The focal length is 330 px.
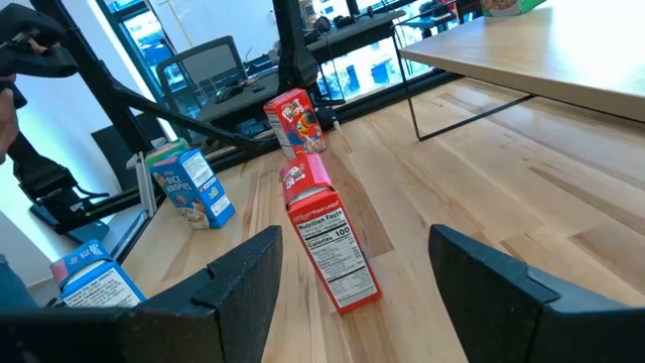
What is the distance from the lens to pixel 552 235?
11.19 inches

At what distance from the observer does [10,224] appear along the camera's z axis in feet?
7.85

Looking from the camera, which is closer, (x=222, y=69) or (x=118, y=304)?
(x=118, y=304)

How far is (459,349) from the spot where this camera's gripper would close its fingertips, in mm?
176

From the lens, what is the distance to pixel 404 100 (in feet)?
2.42

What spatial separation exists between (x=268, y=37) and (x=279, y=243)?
3508mm

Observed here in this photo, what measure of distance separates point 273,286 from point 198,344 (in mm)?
41

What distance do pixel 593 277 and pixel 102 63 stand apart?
0.83 m

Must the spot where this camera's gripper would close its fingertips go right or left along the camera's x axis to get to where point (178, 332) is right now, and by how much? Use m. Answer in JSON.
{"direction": "left", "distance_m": 0.033}

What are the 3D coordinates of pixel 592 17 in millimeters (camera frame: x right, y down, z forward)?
(227, -142, 280)

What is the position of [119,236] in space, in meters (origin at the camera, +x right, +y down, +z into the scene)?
(-0.476, 0.123, 0.737)

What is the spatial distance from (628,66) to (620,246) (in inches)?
5.86

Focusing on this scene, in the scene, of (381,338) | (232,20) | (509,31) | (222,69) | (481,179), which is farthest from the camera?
(232,20)

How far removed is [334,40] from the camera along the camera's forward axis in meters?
1.06

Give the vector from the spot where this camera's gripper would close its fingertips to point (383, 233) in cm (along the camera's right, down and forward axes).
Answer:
(5.0, 3.9, 25.8)

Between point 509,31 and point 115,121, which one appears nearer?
point 509,31

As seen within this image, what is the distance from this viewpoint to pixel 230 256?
81mm

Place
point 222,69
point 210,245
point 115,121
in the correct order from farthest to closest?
point 222,69 → point 115,121 → point 210,245

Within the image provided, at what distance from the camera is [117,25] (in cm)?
315.0

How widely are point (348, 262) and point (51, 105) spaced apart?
379.0 centimetres

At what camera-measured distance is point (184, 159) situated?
46.4 cm

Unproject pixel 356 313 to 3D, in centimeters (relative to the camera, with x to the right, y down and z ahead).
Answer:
(2.4, 11.5, 28.7)

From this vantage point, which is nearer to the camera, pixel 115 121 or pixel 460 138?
pixel 460 138

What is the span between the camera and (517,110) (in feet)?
1.67

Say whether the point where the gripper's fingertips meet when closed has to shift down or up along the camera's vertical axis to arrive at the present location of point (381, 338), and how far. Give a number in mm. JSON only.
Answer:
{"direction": "down", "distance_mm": 105}

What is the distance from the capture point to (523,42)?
28.7 centimetres

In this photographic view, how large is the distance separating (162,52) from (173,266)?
3514mm
